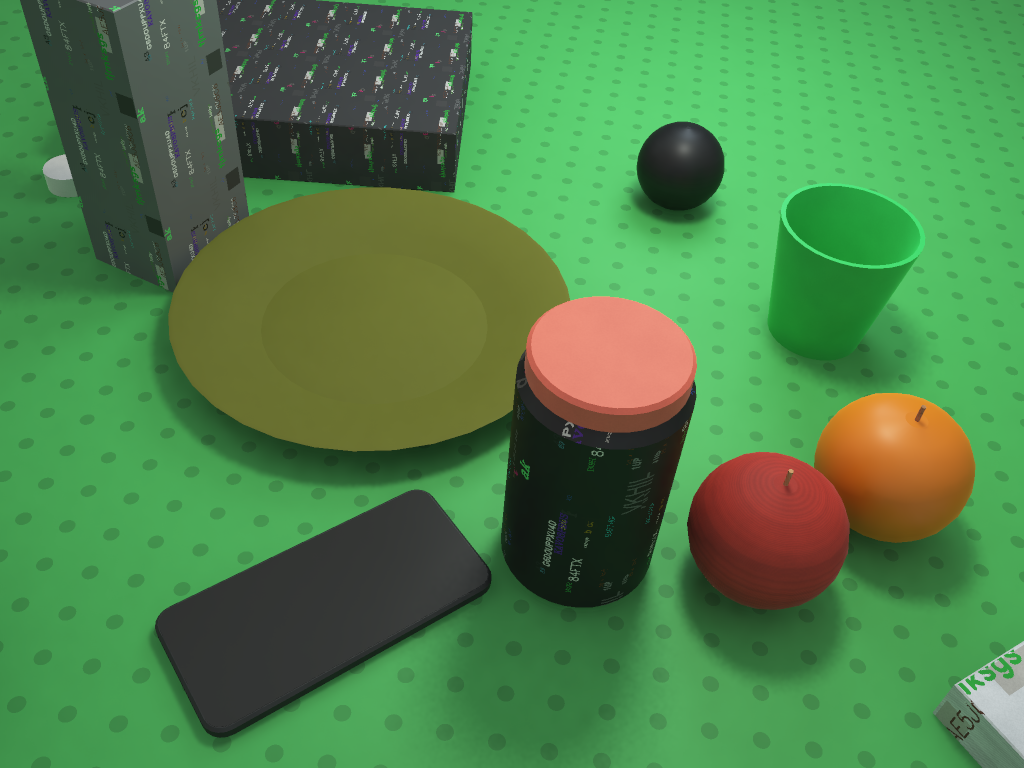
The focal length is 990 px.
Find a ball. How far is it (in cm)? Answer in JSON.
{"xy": [680, 166], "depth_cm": 72.7}
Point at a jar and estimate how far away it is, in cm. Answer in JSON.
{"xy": [594, 447], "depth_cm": 42.2}
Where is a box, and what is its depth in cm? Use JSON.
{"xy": [348, 91], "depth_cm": 76.9}
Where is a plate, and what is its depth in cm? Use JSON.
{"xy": [363, 318], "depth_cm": 65.8}
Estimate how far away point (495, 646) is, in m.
0.498
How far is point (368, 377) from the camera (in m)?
0.619
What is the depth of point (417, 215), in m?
0.723
